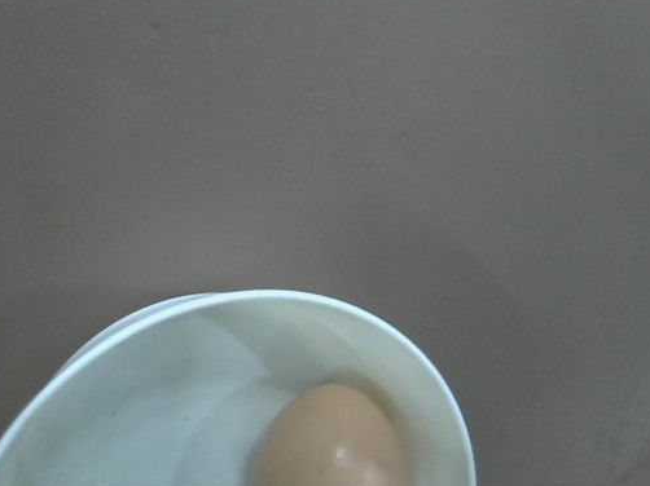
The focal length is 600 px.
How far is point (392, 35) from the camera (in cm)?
18.7
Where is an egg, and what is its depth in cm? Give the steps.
Position in the image: (329, 464)
Endpoints: (258, 453), (403, 453)
Size in the image = 403 − 258 = 145 px
True size ≈ 4.2 cm
Depth = focal length × true size / size in the image = 600 × 4.2 / 145 = 17.4 cm
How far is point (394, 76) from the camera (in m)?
0.189
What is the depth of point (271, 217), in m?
0.181
